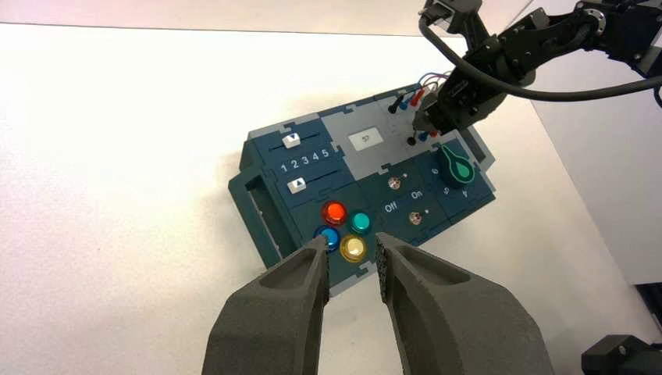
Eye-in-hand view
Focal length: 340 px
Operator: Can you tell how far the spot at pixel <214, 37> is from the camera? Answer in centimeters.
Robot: 56.1 centimeters
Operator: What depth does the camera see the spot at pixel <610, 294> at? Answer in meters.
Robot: 0.621 meters
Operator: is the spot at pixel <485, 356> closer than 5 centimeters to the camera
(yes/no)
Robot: no
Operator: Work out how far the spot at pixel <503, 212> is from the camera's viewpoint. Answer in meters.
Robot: 0.610 meters
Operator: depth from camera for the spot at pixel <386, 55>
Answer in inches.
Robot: 26.6 inches
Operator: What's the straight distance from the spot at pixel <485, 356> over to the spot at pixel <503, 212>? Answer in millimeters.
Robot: 609 millimeters
